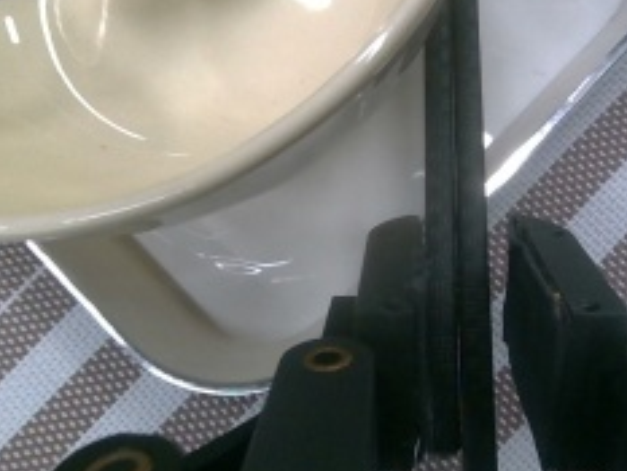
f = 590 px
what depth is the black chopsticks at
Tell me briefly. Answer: 94 mm.
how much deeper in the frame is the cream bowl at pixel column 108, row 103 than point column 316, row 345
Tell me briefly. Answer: The cream bowl at pixel column 108, row 103 is farther by 60 mm.
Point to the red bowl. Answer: I can't tell, because I don't see any red bowl.
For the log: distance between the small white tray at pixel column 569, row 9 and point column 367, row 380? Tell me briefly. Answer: About 108 mm.
